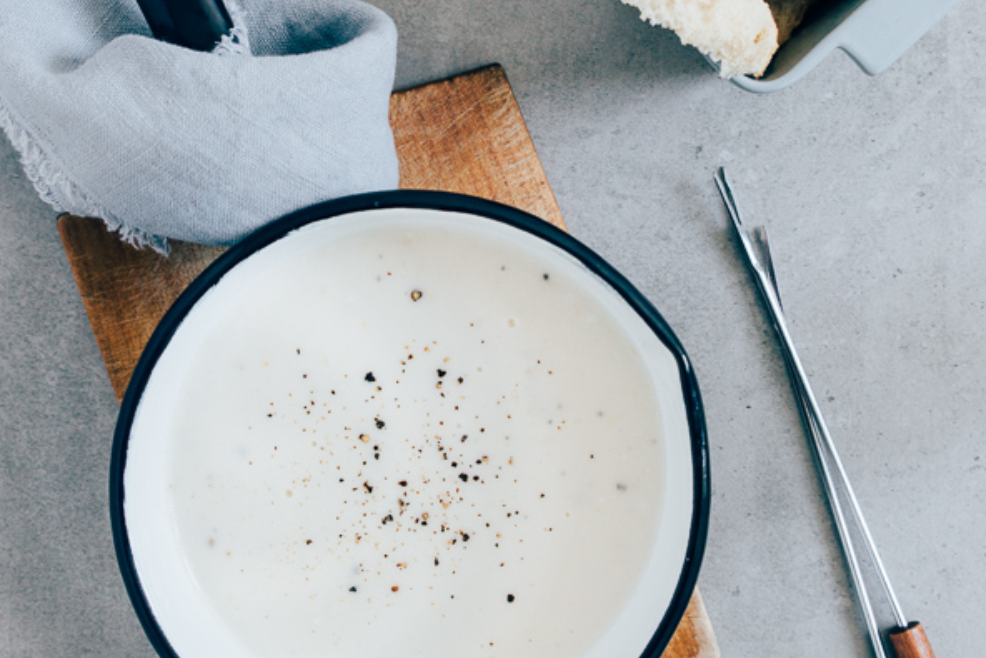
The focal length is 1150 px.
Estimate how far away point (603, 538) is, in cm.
32.3
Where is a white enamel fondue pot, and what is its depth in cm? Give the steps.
Location: (345, 557)
Opposite edges: (110, 492), (705, 492)
Span in pixels = 705 - 110 = 595 px
Physical span ≈ 16.5 cm
Distance from the camera = focal length · physical span / span in pixels = 1150 · 16.5 / 595 = 31.9 cm
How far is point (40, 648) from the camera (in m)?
0.38
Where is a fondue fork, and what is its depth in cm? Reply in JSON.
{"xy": [901, 643], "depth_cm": 37.9}
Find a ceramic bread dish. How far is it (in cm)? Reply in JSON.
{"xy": [840, 5], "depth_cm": 34.2}
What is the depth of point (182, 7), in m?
0.31
